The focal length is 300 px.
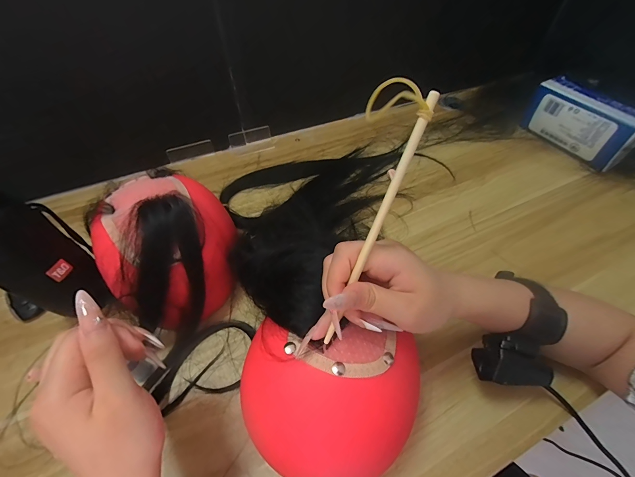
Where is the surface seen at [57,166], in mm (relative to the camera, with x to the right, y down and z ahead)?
(-457, -126, 527)

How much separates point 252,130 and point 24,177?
38.6 cm

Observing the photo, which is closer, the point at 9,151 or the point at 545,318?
the point at 545,318

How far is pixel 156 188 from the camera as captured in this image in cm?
33.9

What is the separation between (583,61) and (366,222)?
1.469 ft

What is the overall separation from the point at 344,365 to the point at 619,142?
60.0cm

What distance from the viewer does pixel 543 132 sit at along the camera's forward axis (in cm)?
58.1

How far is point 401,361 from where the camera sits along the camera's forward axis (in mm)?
241

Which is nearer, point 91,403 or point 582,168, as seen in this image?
point 91,403

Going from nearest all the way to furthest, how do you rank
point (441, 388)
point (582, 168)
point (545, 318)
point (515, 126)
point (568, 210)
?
point (545, 318) → point (441, 388) → point (568, 210) → point (582, 168) → point (515, 126)

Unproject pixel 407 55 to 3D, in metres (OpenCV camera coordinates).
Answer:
(0.239, -0.483, 0.795)

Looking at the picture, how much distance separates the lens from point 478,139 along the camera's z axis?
606mm

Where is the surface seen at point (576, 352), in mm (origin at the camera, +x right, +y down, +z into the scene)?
(263, 116, 305)

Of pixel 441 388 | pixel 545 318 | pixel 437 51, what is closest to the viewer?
pixel 545 318

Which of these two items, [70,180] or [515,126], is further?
[515,126]

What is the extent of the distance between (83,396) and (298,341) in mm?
137

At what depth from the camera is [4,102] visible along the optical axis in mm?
462

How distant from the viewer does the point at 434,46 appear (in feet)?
2.333

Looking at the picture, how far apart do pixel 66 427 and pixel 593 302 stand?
44.1cm

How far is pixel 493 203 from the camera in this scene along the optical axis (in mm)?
497

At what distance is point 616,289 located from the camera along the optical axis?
0.407 meters

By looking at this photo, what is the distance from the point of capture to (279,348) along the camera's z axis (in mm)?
235

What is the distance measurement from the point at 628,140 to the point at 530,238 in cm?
24.2
